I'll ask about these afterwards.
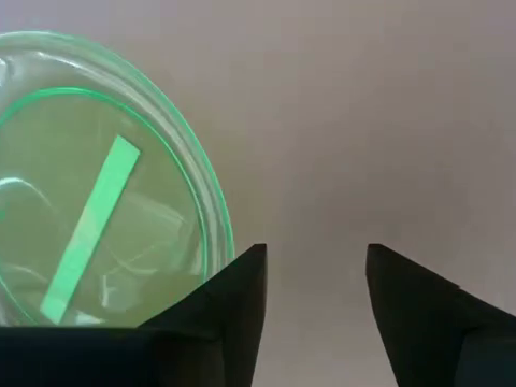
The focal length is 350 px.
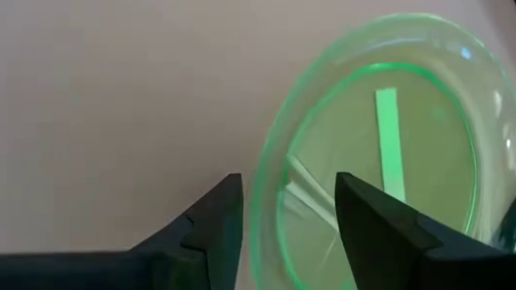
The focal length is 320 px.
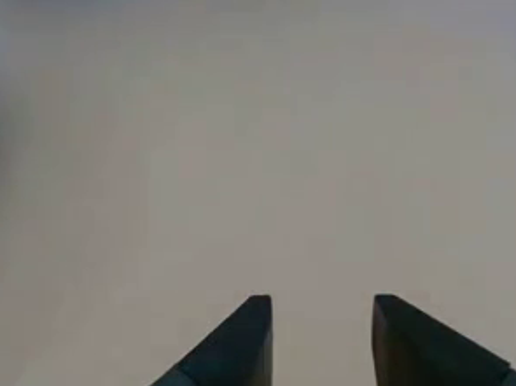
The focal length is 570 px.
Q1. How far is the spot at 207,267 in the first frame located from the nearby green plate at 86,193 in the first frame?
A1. The straight-line distance between the spot at 207,267 in the first frame and the nearby green plate at 86,193 in the first frame is 6 centimetres.

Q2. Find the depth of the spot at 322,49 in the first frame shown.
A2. From where the picture was taken, the spot at 322,49 in the first frame shown is about 10 centimetres away.

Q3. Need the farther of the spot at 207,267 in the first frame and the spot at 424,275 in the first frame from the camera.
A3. Ranking the spot at 207,267 in the first frame and the spot at 424,275 in the first frame by depth, the farther comes out as the spot at 207,267 in the first frame.

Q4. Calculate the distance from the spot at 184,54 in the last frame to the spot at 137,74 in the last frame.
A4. The vector from the spot at 184,54 in the last frame to the spot at 137,74 in the last frame has a length of 4 centimetres.

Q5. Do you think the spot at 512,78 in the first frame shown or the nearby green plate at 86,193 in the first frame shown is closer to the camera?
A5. The spot at 512,78 in the first frame shown and the nearby green plate at 86,193 in the first frame shown differ in depth, and the closer of them is the spot at 512,78 in the first frame shown.

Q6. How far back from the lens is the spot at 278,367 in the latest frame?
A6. In camera coordinates, the spot at 278,367 in the latest frame has a depth of 19 centimetres.

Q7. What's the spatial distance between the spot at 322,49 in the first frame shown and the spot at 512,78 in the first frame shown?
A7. The vector from the spot at 322,49 in the first frame shown to the spot at 512,78 in the first frame shown has a length of 5 centimetres.

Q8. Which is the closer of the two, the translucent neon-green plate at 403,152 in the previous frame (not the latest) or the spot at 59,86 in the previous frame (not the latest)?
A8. In the comparison between the translucent neon-green plate at 403,152 in the previous frame (not the latest) and the spot at 59,86 in the previous frame (not the latest), the closer to the camera is the spot at 59,86 in the previous frame (not the latest).

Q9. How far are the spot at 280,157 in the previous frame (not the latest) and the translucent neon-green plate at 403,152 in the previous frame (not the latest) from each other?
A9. The distance of the spot at 280,157 in the previous frame (not the latest) from the translucent neon-green plate at 403,152 in the previous frame (not the latest) is about 6 centimetres.

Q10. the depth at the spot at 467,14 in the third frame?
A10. The distance between the lens and the spot at 467,14 in the third frame is 42 centimetres.

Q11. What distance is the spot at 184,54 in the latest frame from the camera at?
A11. The depth of the spot at 184,54 in the latest frame is 36 centimetres.

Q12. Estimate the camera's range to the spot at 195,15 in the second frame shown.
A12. Along the camera's viewing axis, the spot at 195,15 in the second frame shown is 10 centimetres out.

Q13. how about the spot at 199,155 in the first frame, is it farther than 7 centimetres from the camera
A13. yes

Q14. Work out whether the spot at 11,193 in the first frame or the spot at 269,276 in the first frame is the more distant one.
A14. Between the spot at 11,193 in the first frame and the spot at 269,276 in the first frame, the one lying at greater depth is the spot at 11,193 in the first frame.

